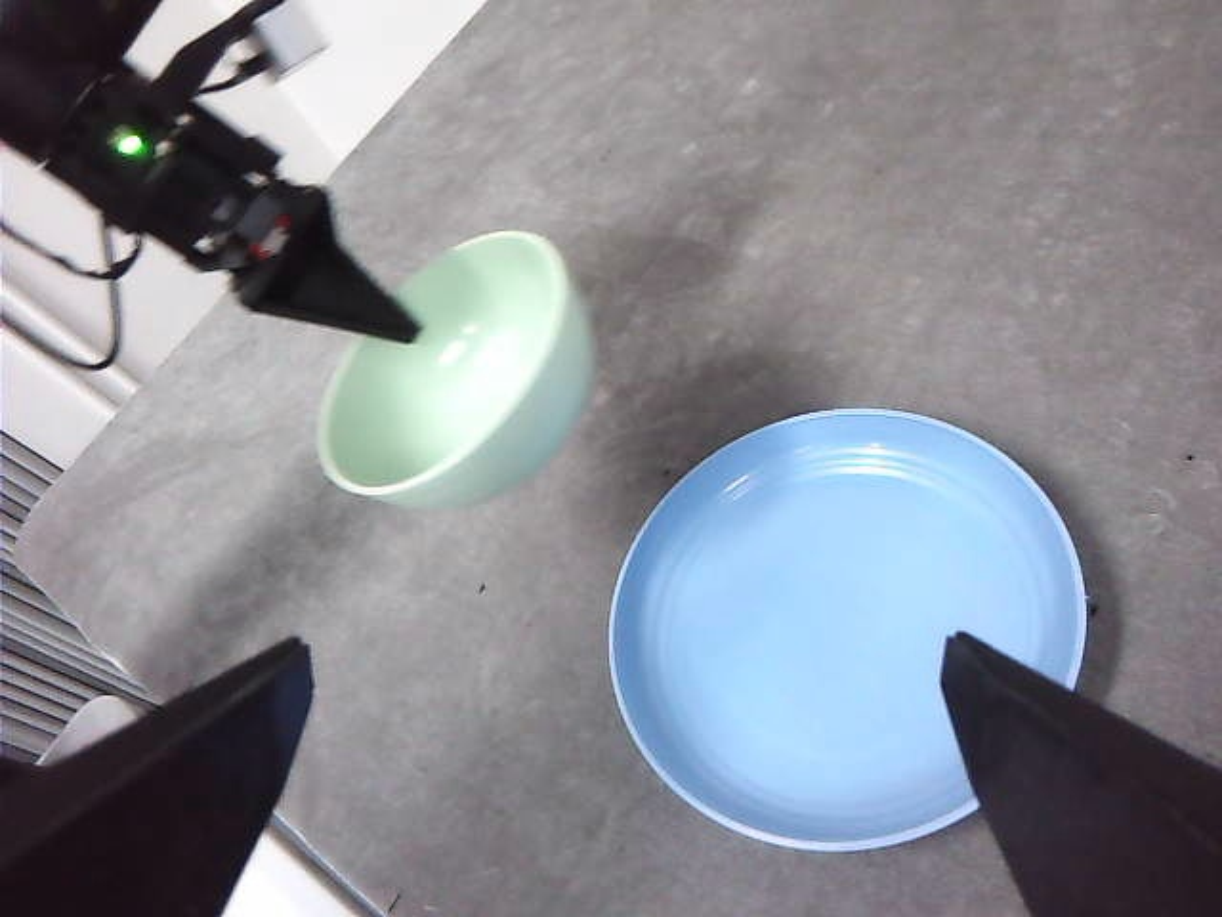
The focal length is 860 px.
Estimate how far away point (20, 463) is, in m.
1.295
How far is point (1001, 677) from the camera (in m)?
0.105
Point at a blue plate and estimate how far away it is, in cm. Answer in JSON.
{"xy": [795, 587], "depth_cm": 39.4}
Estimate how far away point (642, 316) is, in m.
0.551
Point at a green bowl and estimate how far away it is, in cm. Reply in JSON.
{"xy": [451, 415], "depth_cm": 42.6}
